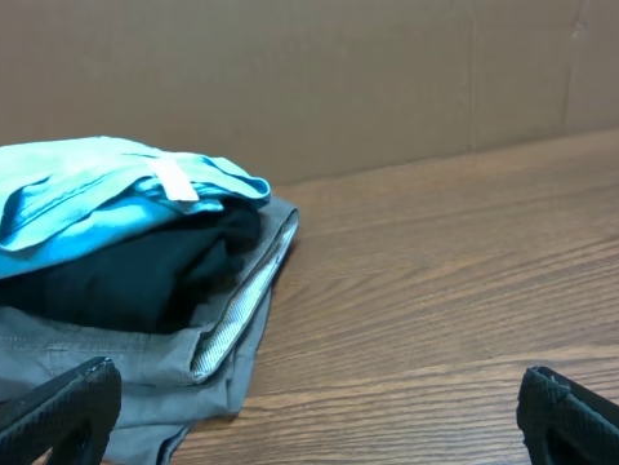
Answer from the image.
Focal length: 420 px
Prompt: How much lateral travel brings the tool tip in line with the blue garment at pixel (41, 200)? Answer in a sentence.
Response: The horizontal offset in the image from the tool tip to the blue garment at pixel (41, 200) is 175mm left.

Prompt: Left or right of the claw is the grey garment at pixel (7, 349)? Answer in a sentence.
Response: In the photo, the grey garment at pixel (7, 349) is found to the left of the gripper.

Prompt: Exercise: find the lateral displacement from the fingertips to the dark fabric at pixel (130, 288). Answer in a sentence.
Response: The lateral offset of the dark fabric at pixel (130, 288) from the gripper fingertips is 120mm left.

Prompt: how far ahead of the gripper tips is the blue garment at pixel (41, 200) along its axis
Answer in a sentence.
Response: Depth-wise, along the approach, the blue garment at pixel (41, 200) lies in front of the fingers by 171mm.

